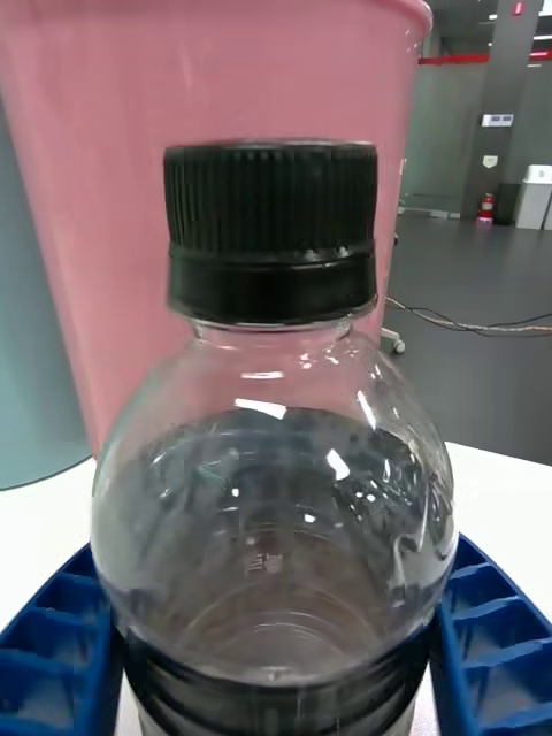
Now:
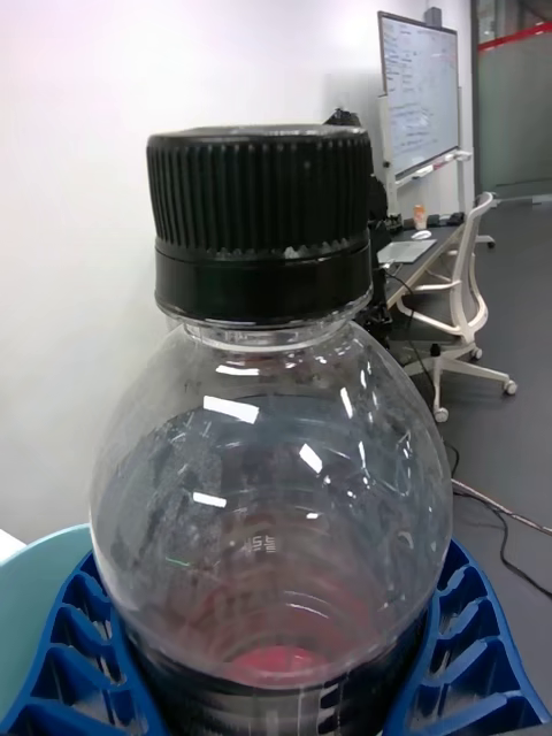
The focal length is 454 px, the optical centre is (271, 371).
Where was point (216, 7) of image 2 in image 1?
out of view
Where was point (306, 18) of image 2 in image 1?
out of view
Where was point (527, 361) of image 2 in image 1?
[415, 330]
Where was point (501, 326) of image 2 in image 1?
[396, 302]
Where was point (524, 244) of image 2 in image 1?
[421, 245]
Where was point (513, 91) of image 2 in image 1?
[427, 111]
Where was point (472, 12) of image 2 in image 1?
hidden
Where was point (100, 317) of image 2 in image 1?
out of view
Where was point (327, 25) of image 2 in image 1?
out of view
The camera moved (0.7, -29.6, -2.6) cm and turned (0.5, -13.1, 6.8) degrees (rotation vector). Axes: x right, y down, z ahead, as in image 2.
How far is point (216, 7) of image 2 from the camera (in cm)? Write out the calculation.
Match in image 1: out of view, so can't triangulate
Depth ≈ 190.2 cm
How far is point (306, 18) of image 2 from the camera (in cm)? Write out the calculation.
Match in image 1: out of view, so can't triangulate
Depth ≈ 244.3 cm
